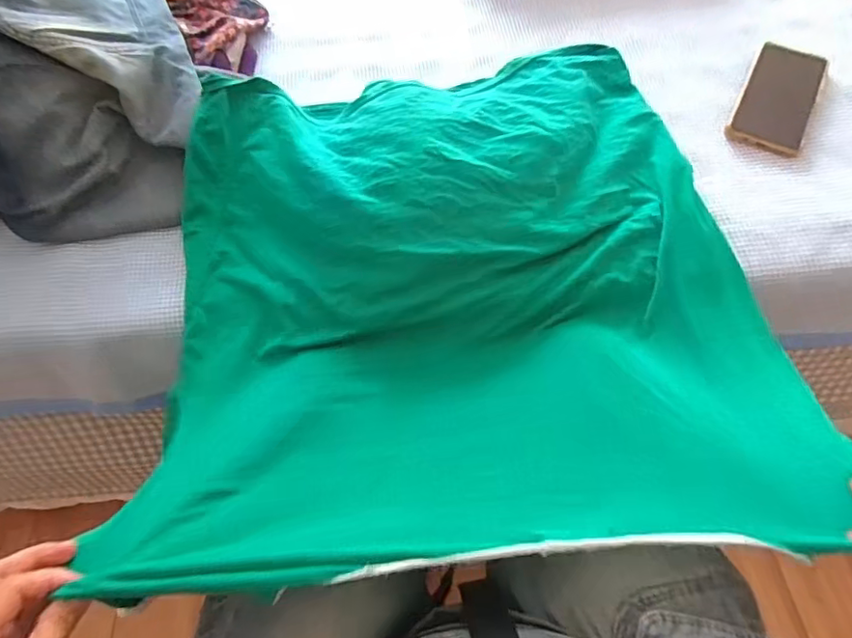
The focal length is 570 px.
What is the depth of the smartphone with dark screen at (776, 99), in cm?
65.4
